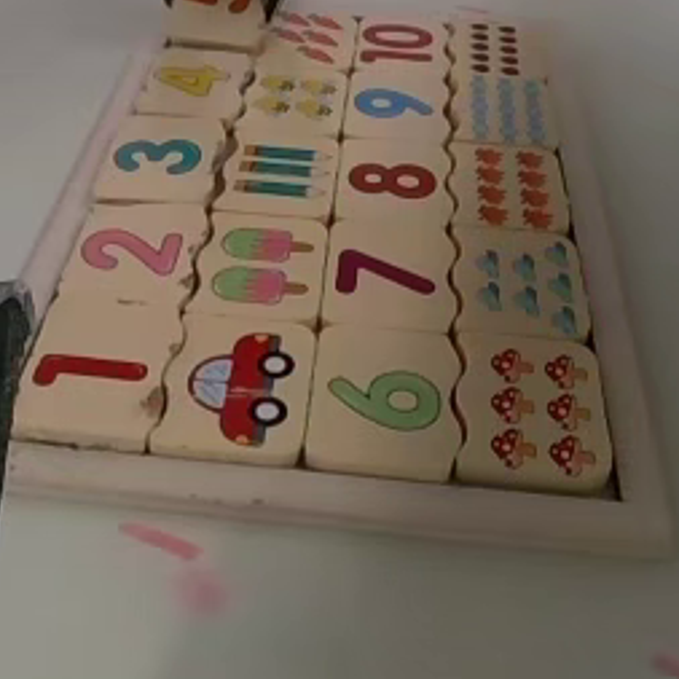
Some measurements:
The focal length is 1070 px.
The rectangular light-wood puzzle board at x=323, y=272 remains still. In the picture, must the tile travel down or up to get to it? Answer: Up.
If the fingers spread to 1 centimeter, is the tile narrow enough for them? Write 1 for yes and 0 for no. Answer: 0
